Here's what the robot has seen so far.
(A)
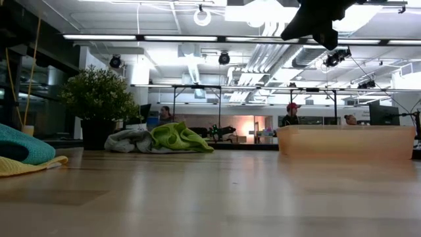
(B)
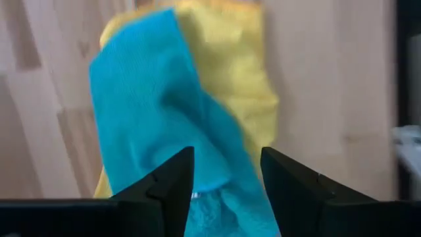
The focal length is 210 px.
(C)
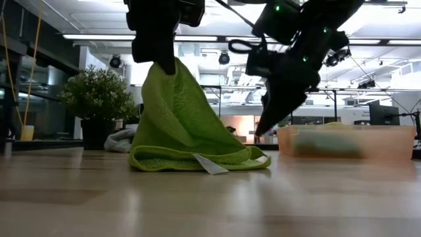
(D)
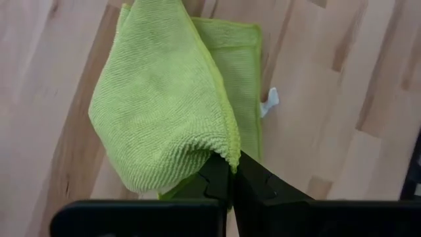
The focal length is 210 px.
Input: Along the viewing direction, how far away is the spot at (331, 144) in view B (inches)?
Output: 8.4 inches
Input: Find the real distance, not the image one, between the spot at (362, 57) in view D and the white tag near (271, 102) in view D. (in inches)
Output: 5.2 inches
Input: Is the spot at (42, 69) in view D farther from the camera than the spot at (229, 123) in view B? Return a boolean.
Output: true
